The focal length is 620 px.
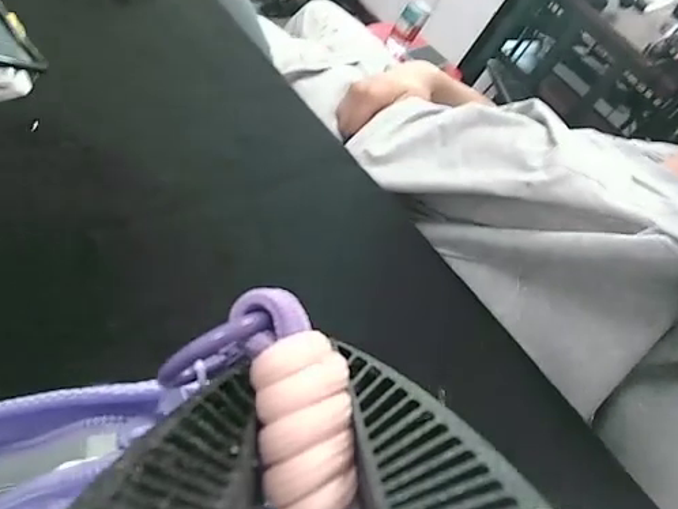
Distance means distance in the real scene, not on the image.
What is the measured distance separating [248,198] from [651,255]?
0.307 metres

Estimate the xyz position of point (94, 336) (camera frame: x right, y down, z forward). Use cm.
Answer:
(-13.7, 4.6, 35.1)

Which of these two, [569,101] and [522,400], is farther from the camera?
[569,101]

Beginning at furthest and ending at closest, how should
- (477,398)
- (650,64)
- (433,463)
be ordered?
(650,64), (477,398), (433,463)

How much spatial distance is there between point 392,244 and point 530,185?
0.125 m

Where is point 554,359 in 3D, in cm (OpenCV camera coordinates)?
(18.9, 9.3, 53.7)

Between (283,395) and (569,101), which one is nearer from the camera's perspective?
(283,395)

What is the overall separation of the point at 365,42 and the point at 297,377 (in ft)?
3.201

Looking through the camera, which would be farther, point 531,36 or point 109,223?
point 531,36

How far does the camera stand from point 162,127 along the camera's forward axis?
48.4 centimetres

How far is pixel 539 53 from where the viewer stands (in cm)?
112.4

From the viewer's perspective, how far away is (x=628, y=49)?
100.1 cm

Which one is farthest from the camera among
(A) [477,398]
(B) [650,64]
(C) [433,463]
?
(B) [650,64]

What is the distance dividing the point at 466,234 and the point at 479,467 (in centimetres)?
48.9

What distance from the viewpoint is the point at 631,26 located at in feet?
3.482

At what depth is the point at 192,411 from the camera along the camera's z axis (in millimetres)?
110

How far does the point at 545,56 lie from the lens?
112.1 cm

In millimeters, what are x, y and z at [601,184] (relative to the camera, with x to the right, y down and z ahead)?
(217, -58, 503)

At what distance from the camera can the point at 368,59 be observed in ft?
2.872

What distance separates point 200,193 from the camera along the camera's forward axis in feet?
1.500

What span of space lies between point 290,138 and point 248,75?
0.083 meters

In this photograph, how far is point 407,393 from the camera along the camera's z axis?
11.5cm

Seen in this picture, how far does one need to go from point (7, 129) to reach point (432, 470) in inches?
16.16
